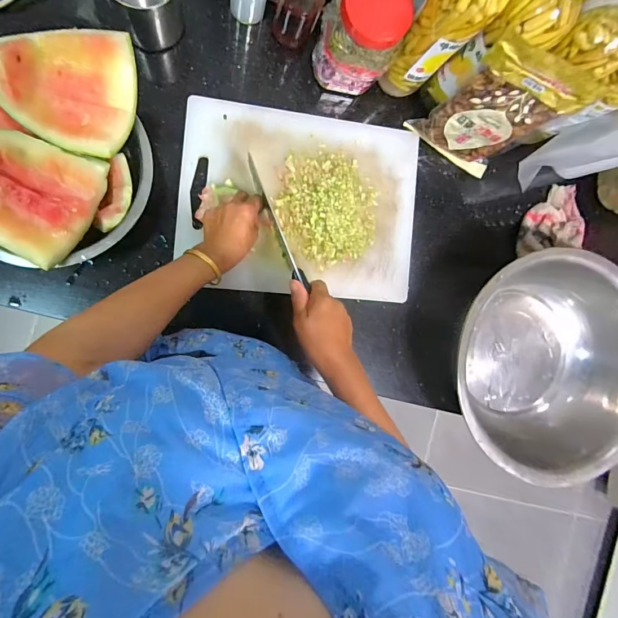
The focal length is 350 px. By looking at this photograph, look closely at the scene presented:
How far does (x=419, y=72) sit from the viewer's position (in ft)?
1.718

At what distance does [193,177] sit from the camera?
1.697ft

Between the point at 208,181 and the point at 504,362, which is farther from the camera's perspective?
the point at 504,362

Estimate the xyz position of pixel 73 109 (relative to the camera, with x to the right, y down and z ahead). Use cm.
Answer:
(-29.6, -25.0, 38.7)

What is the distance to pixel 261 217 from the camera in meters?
0.535

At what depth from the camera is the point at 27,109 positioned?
1.211 ft

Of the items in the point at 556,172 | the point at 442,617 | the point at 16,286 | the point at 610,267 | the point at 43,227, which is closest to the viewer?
the point at 442,617

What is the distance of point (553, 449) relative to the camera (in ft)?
2.176

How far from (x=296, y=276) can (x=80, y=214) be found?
0.291 m

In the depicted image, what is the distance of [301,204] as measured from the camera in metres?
0.552

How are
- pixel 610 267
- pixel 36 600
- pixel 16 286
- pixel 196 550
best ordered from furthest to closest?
pixel 610 267
pixel 16 286
pixel 196 550
pixel 36 600

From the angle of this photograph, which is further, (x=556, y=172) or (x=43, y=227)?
(x=556, y=172)

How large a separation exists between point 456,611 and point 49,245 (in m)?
0.491

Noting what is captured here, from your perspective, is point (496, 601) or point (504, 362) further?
point (504, 362)

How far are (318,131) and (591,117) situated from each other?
16.39 inches

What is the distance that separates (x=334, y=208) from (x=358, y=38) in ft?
0.771

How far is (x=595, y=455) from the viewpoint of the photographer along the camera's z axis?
26.10 inches

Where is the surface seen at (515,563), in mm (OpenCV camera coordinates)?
(1003, 1240, 2058)

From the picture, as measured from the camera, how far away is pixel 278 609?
152 mm

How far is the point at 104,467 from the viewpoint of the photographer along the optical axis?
0.144 metres

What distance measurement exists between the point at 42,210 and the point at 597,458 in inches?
35.87

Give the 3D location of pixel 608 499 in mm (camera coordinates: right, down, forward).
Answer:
(1436, 905, 2031)

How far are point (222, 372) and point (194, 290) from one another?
237 mm
